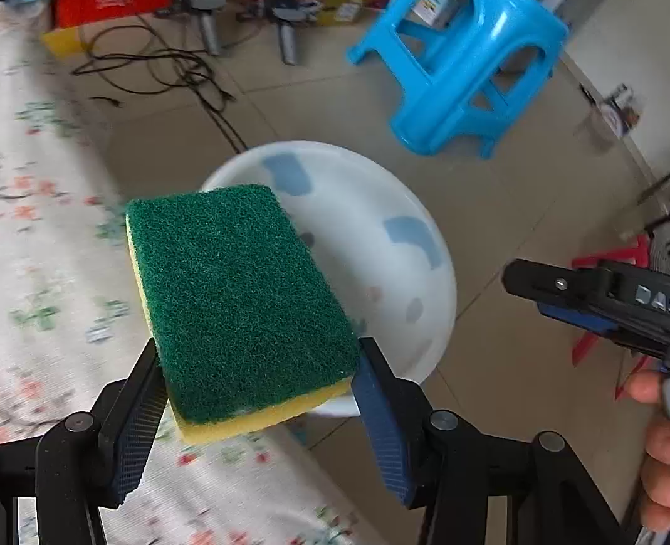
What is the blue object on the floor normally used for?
Sitting on

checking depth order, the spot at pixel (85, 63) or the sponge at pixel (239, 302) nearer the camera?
Going with the sponge at pixel (239, 302).

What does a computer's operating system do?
It manages the computer's hardware and lets other programs run.

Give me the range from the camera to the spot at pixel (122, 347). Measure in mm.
Close to 152 mm.

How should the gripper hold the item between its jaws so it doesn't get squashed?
Gently, with light pressure

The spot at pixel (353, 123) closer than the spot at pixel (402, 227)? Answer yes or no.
No.

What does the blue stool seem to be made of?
Plastic

